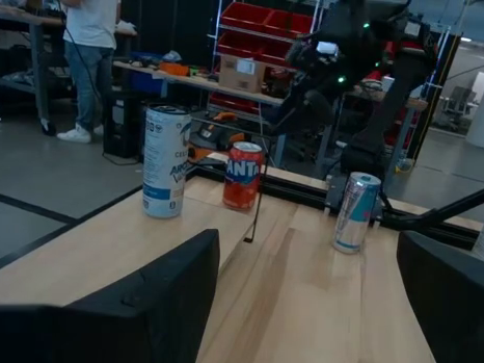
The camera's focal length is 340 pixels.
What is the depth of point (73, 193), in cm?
224.2
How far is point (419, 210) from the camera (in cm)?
83.0
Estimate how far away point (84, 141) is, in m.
3.056
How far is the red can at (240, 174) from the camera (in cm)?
63.1
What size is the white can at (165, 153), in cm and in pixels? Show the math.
Physical span ≈ 15.8 cm
Opposite edges: (163, 218), (168, 106)
Span in the image = sqrt((168 - 163)^2 + (218 - 106)^2) = 112 px
